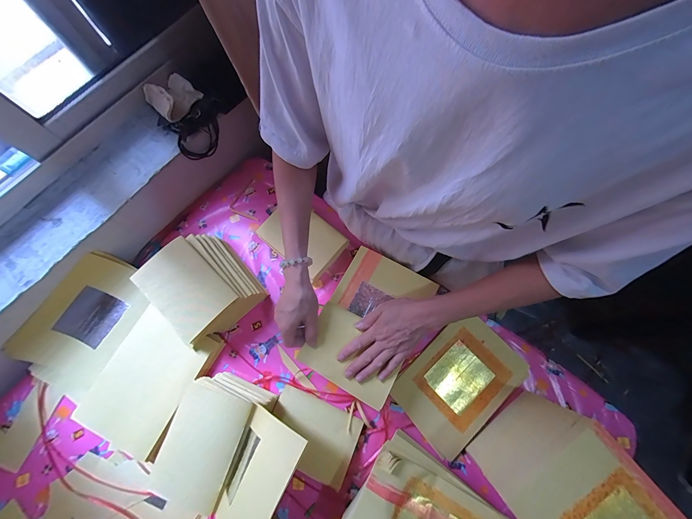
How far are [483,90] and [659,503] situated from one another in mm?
524

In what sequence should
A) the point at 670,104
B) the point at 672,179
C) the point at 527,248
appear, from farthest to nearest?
the point at 527,248, the point at 672,179, the point at 670,104

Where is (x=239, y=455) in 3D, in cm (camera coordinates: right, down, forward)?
(-16.7, 30.6, 46.3)

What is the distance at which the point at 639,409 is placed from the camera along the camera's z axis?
1201 millimetres

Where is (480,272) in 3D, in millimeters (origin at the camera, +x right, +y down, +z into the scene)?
(232, 23, 510)

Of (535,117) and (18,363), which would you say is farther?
(18,363)

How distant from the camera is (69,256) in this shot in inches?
20.87

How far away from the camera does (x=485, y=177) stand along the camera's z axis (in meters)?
0.234

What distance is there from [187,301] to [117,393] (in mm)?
224

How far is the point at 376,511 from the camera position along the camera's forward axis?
0.426m

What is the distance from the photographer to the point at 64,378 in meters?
0.560

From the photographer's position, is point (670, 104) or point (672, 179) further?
point (672, 179)

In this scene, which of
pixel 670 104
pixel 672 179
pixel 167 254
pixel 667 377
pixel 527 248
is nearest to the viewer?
pixel 670 104

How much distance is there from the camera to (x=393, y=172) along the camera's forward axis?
291 mm

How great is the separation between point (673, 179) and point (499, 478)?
430 millimetres

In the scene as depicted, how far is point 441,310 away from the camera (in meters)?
0.437

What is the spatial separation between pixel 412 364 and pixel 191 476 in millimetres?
404

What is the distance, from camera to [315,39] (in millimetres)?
255

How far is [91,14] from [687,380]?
2028 mm

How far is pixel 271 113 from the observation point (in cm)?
38.3

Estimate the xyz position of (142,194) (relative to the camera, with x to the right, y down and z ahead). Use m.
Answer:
(-0.390, -0.125, 0.569)

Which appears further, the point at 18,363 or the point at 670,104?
the point at 18,363

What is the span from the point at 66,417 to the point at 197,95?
2.179ft
